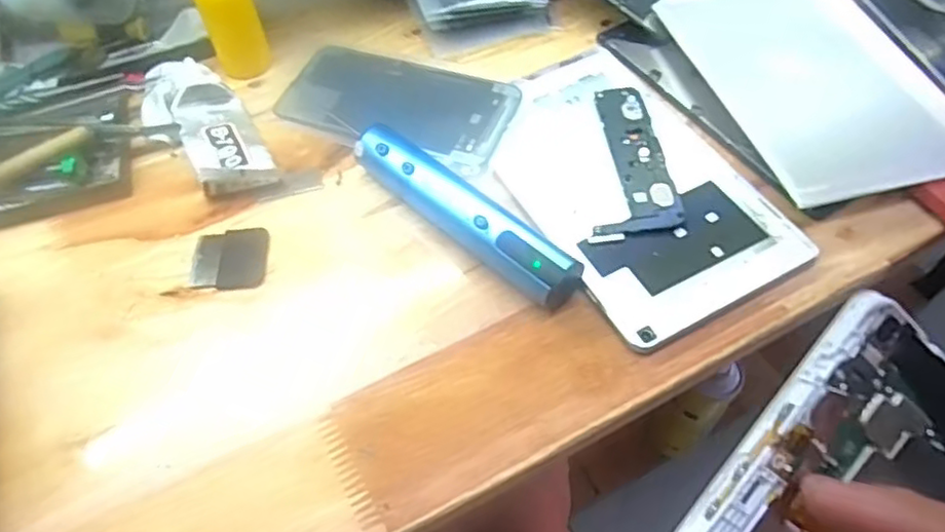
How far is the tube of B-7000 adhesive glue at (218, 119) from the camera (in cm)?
42.0
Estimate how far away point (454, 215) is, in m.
0.35
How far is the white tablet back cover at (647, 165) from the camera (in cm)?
39.6
